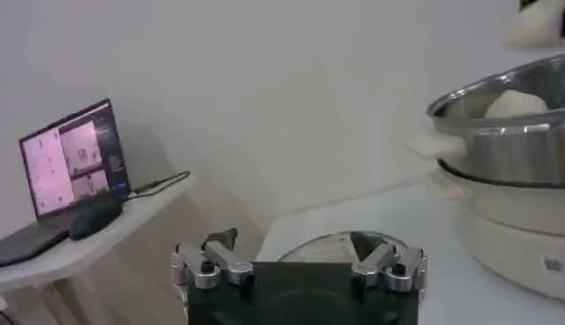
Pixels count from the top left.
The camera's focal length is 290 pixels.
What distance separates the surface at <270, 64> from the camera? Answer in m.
0.716 metres.
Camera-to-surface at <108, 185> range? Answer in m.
0.740 metres.
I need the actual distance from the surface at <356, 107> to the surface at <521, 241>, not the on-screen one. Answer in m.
0.446 metres.
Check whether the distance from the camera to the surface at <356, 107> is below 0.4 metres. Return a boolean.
False
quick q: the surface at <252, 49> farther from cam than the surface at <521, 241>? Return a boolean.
True
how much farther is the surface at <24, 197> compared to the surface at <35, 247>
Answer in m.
0.534 metres.
